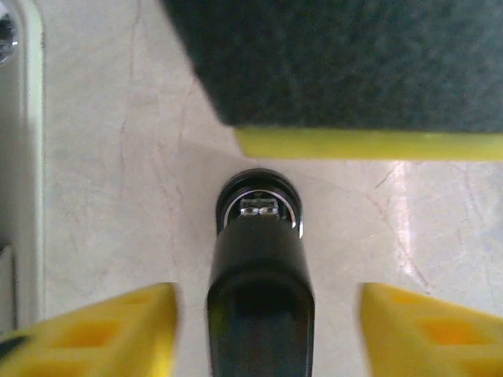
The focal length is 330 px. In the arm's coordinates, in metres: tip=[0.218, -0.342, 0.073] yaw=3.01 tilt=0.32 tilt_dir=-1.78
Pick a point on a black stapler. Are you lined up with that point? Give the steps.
Black stapler: pixel (259, 267)
Spot straight below the gripper: (268, 300)
Error right in the image ≈ -0.003 m
Error up in the image ≈ 0.015 m
Image right, in the arm's axes = (cos(yaw), sin(yaw)) = (cos(3.01), sin(3.01)) = (-0.991, 0.131)
Image up, in the arm's axes = (-sin(yaw), cos(yaw)) = (-0.131, -0.991)
Move = error right × image right + error up × image up = -0.003 × (-0.991, 0.131) + 0.015 × (-0.131, -0.991) = (0.001, -0.015) m
Goal = tip + move = (0.218, -0.342) + (0.001, -0.015) = (0.219, -0.357) m
Length of the move = √(0.001² + (-0.015)²) = 0.015 m
Lined up (within 0.02 m)? 0.015 < 0.02, so yes
